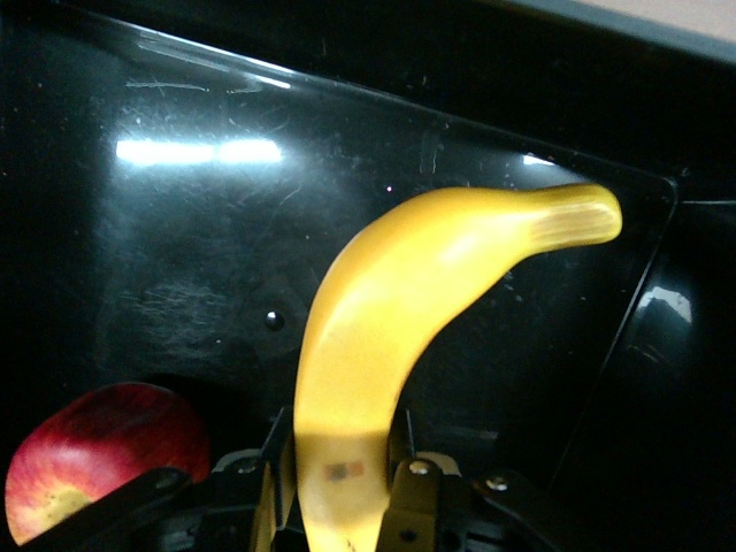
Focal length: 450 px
### I need to know: is the spot at (36,515) nearer the camera than the spot at (538,419) is?
yes

### From the camera, how far is the spot at (75,495)? A rough figure will do.
160 millimeters

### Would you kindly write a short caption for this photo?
Robot gripper holding a banana beside an apple

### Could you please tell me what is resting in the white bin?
The bin is black, with an apple in it.

### The spot at (213,336) — depth? A rough figure will do.
212 millimeters

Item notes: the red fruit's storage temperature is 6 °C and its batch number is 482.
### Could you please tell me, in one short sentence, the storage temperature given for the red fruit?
The storage temperature given for the red fruit is 6 °C.

### What's the z-distance of the banana at (391,312) from the camera? A rough figure will do.
123 millimeters

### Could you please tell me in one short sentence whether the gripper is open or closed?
The gripper is closed around the yellow item between its jaws.

